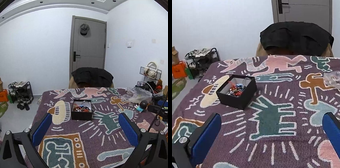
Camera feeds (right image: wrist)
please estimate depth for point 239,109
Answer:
About 0.413 m.
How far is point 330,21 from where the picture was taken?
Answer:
About 1.425 m.
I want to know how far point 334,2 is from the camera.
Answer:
About 1.151 m.
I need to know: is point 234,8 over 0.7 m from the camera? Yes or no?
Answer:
Yes.
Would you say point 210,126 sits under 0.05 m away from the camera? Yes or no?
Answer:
No.
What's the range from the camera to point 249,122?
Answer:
About 0.363 m.
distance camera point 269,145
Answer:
About 0.289 m.
